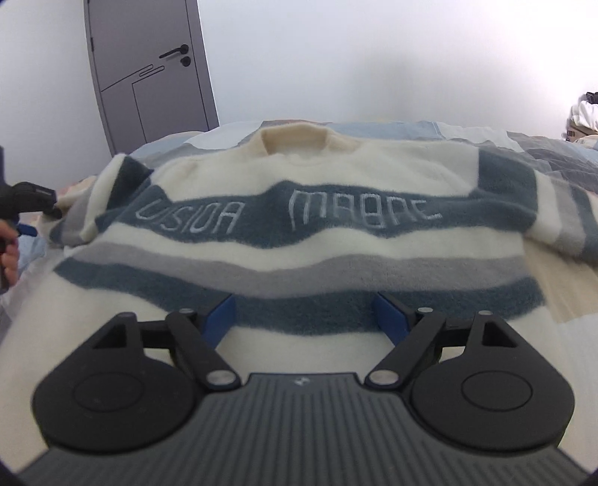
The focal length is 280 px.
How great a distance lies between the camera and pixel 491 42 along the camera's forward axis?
67.8cm

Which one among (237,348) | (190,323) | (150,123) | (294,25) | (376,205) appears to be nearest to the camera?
(190,323)

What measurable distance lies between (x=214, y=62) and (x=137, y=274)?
3.957 feet

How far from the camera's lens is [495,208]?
0.695 ft

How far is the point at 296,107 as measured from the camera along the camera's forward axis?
1082mm

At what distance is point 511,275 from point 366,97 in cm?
99.2

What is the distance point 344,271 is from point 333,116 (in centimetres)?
101.9

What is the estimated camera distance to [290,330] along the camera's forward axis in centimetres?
14.8

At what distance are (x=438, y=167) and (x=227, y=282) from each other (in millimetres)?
282

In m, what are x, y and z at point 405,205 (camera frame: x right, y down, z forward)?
(0.090, -0.025, 0.234)

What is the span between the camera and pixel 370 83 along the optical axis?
94.0 cm

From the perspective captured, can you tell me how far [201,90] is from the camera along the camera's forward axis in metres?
1.141

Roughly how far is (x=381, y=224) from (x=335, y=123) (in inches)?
18.73

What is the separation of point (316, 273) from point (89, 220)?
321 mm

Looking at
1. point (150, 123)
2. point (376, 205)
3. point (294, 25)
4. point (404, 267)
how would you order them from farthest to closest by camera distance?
1. point (150, 123)
2. point (294, 25)
3. point (376, 205)
4. point (404, 267)

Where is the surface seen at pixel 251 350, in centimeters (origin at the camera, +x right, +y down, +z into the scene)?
(-2.8, 6.2, 13.7)

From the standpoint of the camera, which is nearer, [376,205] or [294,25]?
[376,205]

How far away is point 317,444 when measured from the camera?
0.128 feet

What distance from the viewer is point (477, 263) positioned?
0.172m

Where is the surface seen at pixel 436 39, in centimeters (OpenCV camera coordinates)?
(48.7, -71.4, 75.6)

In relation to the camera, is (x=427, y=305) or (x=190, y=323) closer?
(x=190, y=323)

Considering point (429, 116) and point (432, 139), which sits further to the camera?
point (429, 116)

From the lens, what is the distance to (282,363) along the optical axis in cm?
12.9
